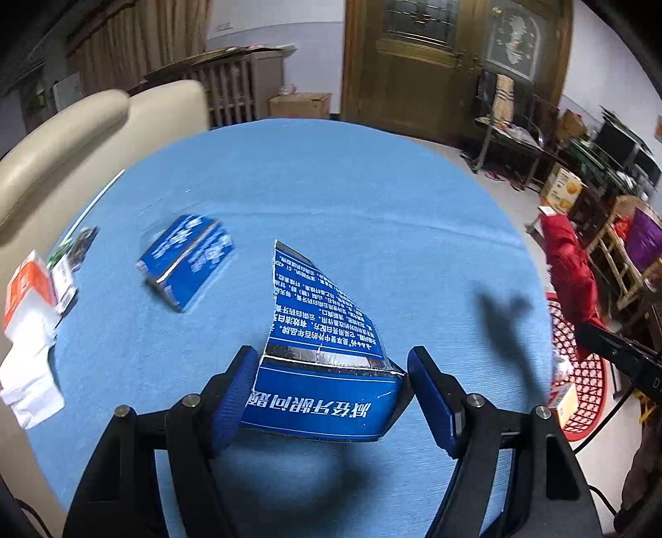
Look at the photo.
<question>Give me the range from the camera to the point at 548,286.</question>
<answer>The camera is separated from the point at 548,286 by 1.030 metres.</answer>
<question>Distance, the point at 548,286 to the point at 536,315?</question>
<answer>The segment joining the point at 548,286 and the point at 536,315 has a length of 1.279 metres.</answer>
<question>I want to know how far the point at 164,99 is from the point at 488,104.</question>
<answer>Straight-line distance, the point at 164,99 to the point at 488,104: 2.317 metres.</answer>
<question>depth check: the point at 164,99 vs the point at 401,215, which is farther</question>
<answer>Of the point at 164,99 and the point at 401,215, the one with the larger depth is the point at 164,99.</answer>
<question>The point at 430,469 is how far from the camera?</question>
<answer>Relative to the camera, the point at 430,469 sits at a depth of 0.136 metres.</answer>
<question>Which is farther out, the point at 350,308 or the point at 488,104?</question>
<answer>Depth comparison of the point at 350,308 and the point at 488,104: the farther is the point at 488,104.</answer>
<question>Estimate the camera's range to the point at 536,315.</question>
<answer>The point at 536,315 has a depth from the camera of 0.216 metres.</answer>
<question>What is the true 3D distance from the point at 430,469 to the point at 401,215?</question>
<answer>As the crow flies, the point at 430,469 to the point at 401,215 is 0.278 metres.</answer>
